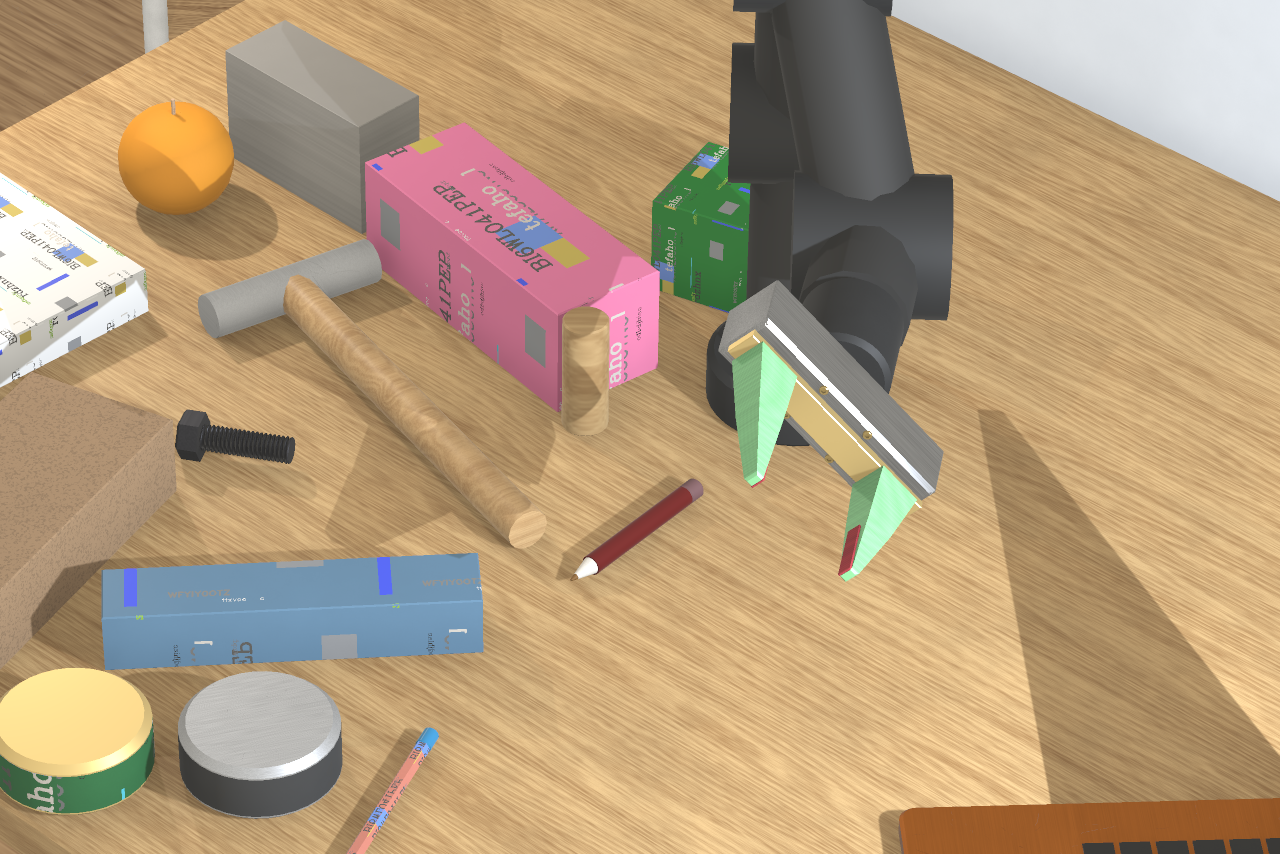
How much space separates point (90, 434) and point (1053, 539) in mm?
540

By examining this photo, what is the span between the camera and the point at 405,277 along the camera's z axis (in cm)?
281.5

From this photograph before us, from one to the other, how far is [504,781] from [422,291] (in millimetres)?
431

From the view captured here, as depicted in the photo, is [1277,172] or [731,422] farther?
[1277,172]

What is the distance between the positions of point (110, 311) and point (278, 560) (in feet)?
0.79

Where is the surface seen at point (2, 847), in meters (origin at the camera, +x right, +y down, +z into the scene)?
(-0.502, 0.331, 3.712)

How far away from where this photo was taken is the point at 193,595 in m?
2.53

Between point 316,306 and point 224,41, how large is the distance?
33.4cm

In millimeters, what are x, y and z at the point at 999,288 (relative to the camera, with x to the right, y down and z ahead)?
(216, -83, 2831)

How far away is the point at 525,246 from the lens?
2.74 meters

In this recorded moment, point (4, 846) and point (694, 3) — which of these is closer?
point (694, 3)

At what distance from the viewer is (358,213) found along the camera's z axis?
9.377 ft

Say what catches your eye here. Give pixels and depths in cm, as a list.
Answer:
- bolt (228, 440): 267.3 cm
- box (506, 258): 272.6 cm

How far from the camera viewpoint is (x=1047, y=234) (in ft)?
9.44

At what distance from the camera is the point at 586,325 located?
8.757ft

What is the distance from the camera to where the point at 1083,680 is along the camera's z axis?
2.54 metres

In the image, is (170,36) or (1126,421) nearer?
(1126,421)

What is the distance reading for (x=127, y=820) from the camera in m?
2.44
